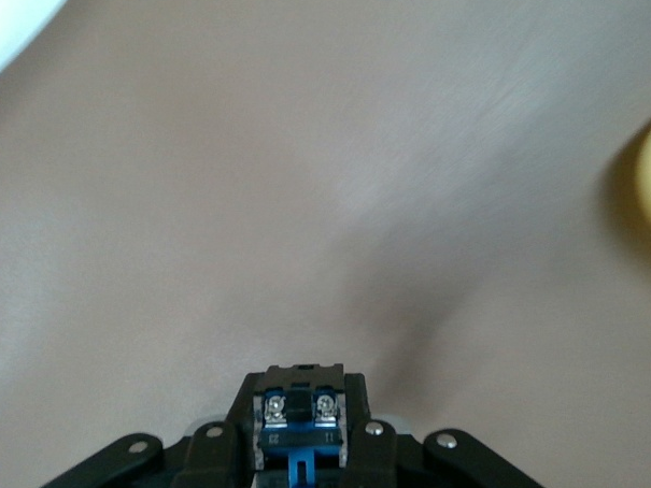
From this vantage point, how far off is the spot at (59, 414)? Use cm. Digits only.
24.7

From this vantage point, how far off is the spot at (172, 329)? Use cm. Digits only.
23.5

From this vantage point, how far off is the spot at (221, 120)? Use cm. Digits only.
22.9

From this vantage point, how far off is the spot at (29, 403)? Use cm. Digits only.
25.0

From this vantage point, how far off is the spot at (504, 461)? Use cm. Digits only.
10.0

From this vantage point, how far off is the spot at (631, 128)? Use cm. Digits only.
19.3

